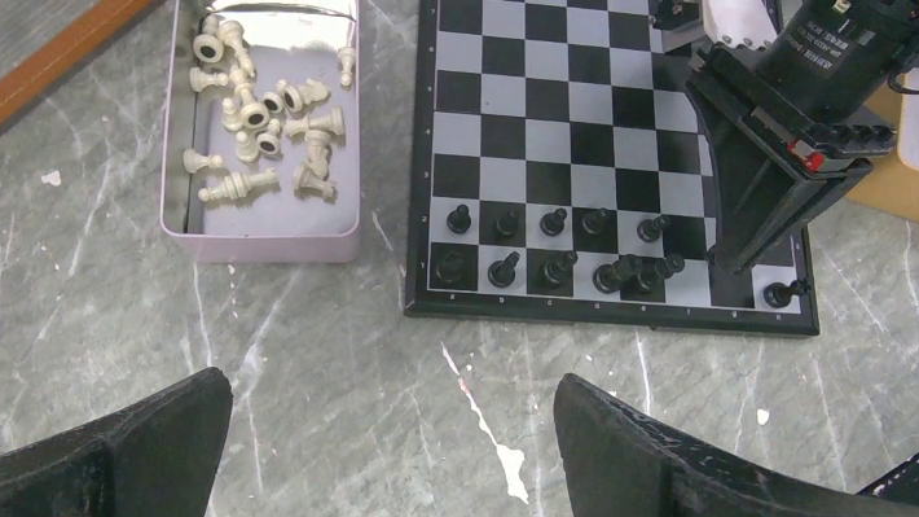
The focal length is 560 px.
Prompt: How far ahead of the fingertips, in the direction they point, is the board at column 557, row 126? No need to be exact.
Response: Ignoring sideways offset, the board at column 557, row 126 is ahead of the fingertips along the approach axis by 0.27 m.

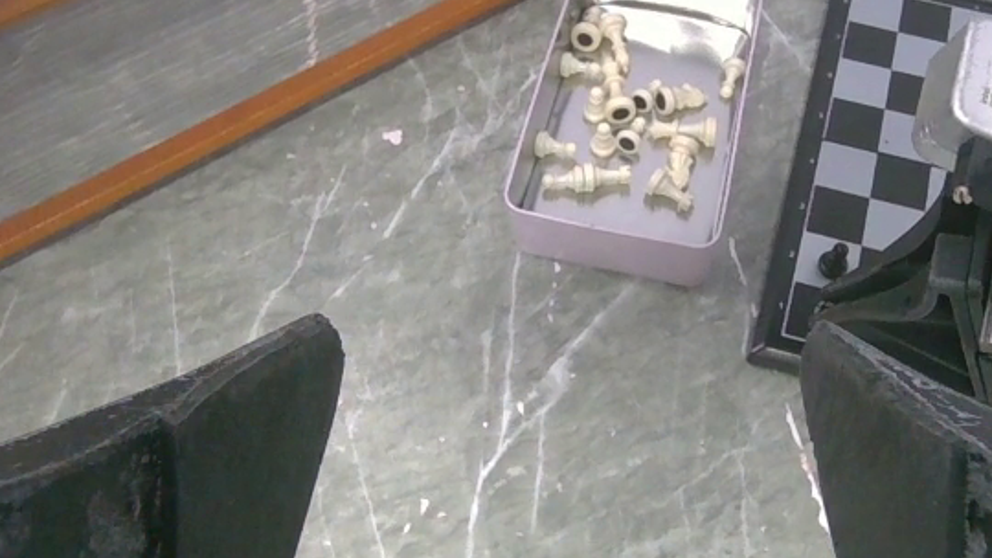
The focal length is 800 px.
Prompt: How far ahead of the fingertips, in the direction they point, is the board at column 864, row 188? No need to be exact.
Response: Ignoring sideways offset, the board at column 864, row 188 is ahead of the fingertips along the approach axis by 0.23 m.

